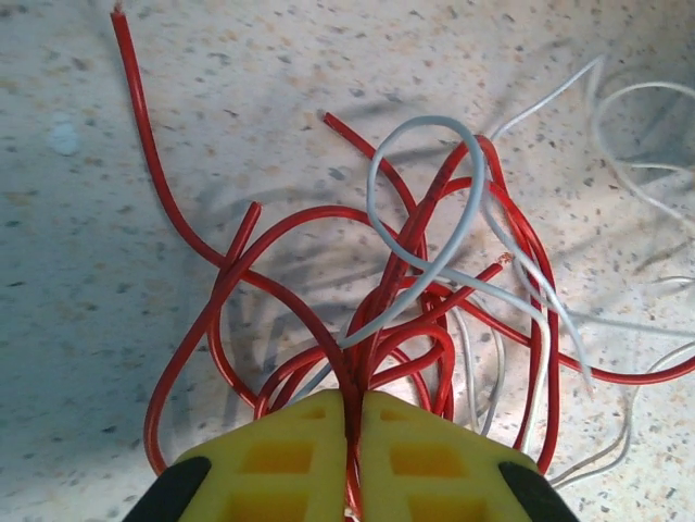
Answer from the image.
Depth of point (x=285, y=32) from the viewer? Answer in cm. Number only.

12

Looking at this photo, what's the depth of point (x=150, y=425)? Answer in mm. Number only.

109

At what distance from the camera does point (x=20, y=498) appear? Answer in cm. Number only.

10

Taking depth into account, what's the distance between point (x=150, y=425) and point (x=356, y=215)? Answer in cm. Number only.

8

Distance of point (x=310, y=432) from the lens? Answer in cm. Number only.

7

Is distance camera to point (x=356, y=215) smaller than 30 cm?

Yes.

